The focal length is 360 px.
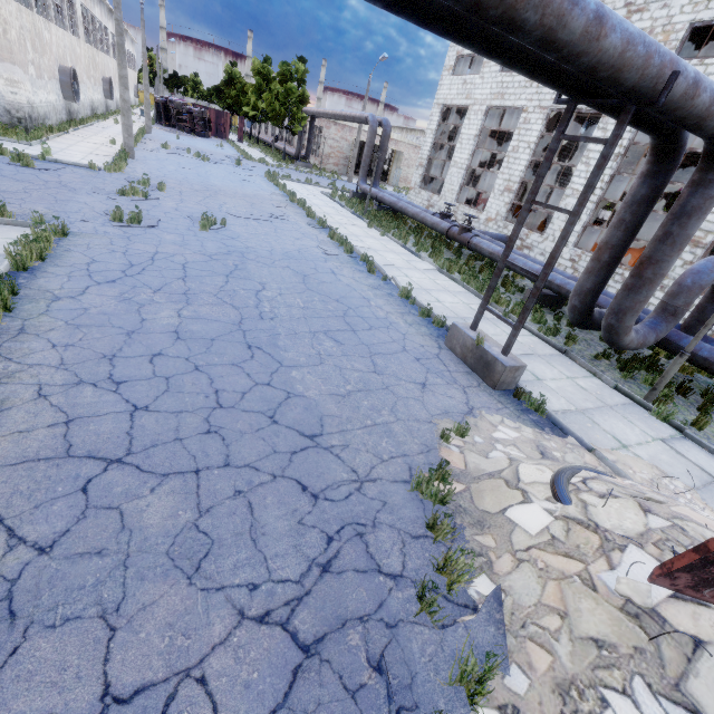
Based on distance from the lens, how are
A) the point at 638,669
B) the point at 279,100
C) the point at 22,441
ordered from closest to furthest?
the point at 638,669 < the point at 22,441 < the point at 279,100

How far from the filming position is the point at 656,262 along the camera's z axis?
7086mm

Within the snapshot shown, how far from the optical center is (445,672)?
2.87 m

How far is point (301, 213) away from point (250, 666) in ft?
57.5

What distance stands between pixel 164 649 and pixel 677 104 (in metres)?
8.56

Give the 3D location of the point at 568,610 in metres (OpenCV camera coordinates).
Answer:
(1.83, 2.20, 3.09)

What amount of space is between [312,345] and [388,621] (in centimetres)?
467

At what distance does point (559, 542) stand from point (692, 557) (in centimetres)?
156

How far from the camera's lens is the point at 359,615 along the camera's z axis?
311 cm

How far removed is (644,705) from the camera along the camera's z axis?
8.48ft

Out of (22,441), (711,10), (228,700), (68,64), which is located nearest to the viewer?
(228,700)

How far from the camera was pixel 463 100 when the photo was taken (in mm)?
21719

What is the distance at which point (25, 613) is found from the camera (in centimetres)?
262

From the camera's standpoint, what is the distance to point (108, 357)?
205 inches

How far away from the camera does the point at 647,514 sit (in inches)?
141

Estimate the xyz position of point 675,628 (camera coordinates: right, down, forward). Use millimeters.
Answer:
(2527, 2155, 2832)

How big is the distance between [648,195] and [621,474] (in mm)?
5678

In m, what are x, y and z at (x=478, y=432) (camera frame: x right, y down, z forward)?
(1.91, 1.19, 5.63)

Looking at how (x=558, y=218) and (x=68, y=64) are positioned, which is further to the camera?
(x=68, y=64)

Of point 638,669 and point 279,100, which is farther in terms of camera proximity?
point 279,100

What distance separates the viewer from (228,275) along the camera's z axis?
884 cm

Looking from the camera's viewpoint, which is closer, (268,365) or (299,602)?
(299,602)

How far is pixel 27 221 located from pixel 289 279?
6.18 m
